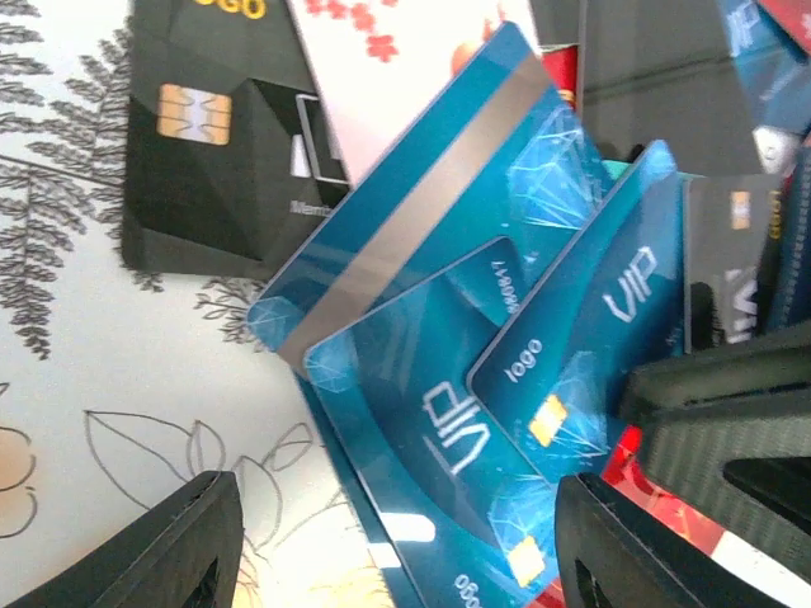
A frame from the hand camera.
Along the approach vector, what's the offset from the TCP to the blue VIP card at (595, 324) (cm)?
5.1 cm

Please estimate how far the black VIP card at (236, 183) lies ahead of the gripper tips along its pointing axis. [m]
0.024 m

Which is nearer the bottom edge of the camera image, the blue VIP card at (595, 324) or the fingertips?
the fingertips

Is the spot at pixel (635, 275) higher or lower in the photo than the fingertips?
higher

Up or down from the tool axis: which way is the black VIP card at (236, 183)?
up

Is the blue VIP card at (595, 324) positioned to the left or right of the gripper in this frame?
right

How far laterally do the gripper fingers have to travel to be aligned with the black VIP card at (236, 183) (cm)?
2.9 cm to the left

